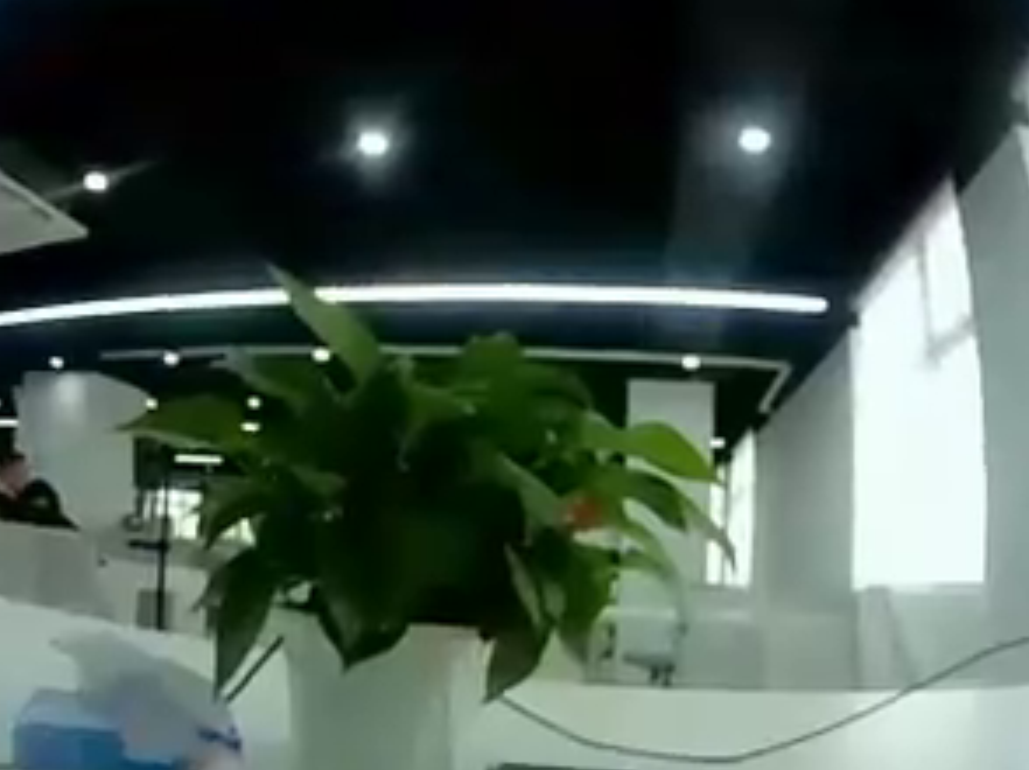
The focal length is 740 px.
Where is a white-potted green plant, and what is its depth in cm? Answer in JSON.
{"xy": [446, 516], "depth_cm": 38.4}
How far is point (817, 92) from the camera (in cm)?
257.3
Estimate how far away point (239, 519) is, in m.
0.417
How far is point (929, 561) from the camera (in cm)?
307.6
